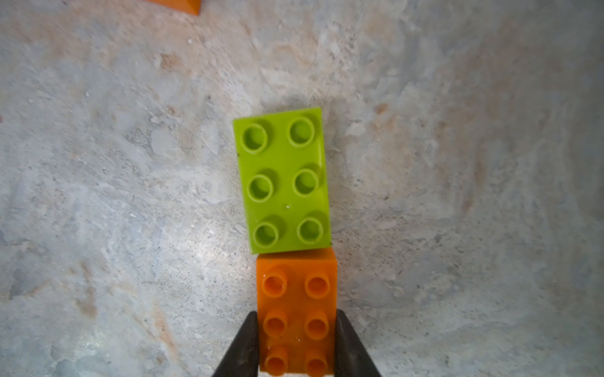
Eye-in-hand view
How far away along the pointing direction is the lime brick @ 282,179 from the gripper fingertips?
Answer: 0.9cm.
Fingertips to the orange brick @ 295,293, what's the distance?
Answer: 2.2cm.
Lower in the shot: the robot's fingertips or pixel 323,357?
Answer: Pixel 323,357.
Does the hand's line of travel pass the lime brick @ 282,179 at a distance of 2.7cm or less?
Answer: No.
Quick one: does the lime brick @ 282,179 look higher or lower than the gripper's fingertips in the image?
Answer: Higher.
